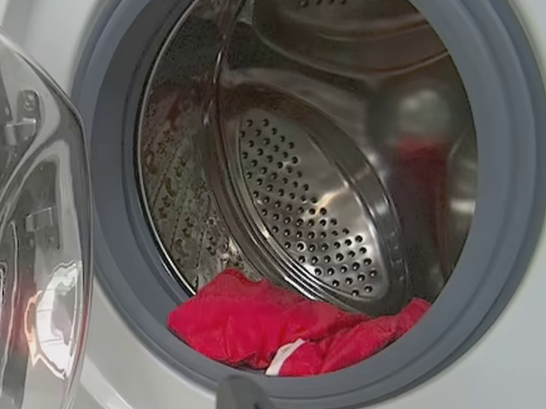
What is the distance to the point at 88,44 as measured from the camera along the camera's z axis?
0.447 meters

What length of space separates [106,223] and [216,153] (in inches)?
13.66

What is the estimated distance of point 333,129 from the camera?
2.516 ft

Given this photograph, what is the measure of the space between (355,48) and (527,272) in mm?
406

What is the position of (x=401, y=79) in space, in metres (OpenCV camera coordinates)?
(0.122, -0.124, 0.718)

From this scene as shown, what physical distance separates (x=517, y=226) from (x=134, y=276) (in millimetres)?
272

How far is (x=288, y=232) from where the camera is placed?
0.815 m

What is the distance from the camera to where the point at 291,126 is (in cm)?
78.2

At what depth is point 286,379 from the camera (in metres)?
0.441

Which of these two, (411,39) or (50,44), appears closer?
(50,44)

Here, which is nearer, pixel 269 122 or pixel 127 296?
pixel 127 296

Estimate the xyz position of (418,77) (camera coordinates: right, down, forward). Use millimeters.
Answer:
(136, -124, 708)

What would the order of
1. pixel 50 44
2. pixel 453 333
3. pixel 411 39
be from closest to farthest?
pixel 453 333, pixel 50 44, pixel 411 39

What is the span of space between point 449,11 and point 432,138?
386 mm

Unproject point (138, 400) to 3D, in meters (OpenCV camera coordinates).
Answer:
(-0.109, 0.168, 0.510)

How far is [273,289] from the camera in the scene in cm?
53.7

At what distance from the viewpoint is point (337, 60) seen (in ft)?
2.401

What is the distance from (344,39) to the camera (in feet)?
2.351

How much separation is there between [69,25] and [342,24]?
1.098 feet

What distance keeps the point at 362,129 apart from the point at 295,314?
12.22 inches

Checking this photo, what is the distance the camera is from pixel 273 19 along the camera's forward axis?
72.8 cm

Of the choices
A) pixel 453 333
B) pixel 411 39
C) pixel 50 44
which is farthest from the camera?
pixel 411 39

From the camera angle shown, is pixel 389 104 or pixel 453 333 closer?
pixel 453 333
